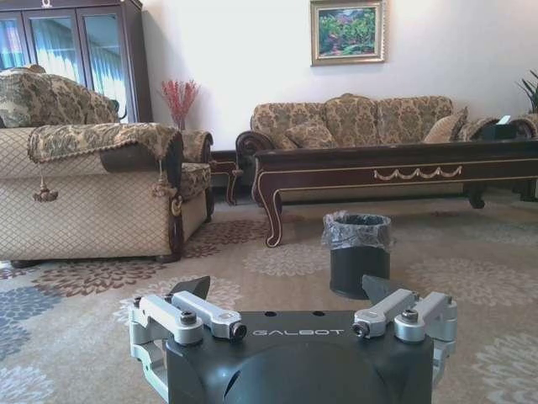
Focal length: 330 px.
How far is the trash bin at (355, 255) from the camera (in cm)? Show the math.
True span ≈ 20.0 cm
Opposite edges: (330, 254), (389, 257)
Apparent span = √((389 - 330)² + (257 - 254)²) = 59 px
Depth = focal length · true span / apparent span = 330 · 20.0 / 59 = 111.9 cm
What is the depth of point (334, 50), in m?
3.547
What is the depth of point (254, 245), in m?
1.852
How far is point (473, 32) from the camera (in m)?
3.487
